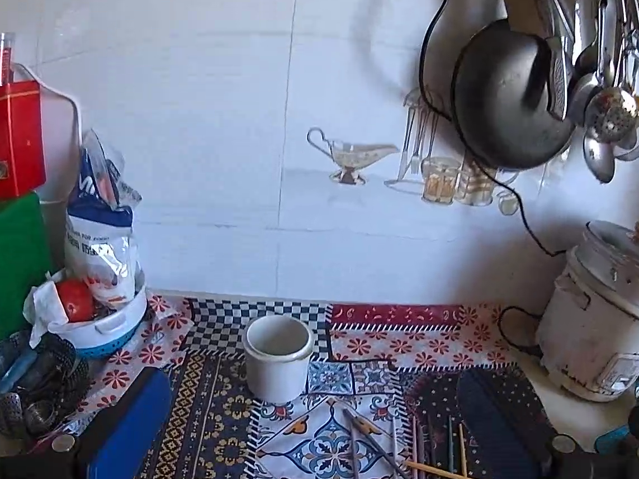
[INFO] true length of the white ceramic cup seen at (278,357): 12cm
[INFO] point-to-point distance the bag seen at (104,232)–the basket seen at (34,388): 24cm
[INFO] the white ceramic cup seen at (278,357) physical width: 8cm
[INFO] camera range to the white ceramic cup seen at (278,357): 40cm
